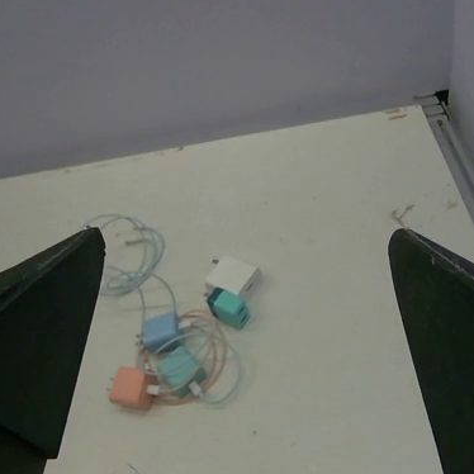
Would you say the plug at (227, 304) is narrower than 9.1 centimeters? Reply YES or NO.
YES

For the white charger at (232, 275) to reach the location of the plug at (227, 304), what distances along the camera's left/right, up/down and forward/back are needed? I need it in cm. Positive means right and down and forward.
-0.5, 2.9, -3.8

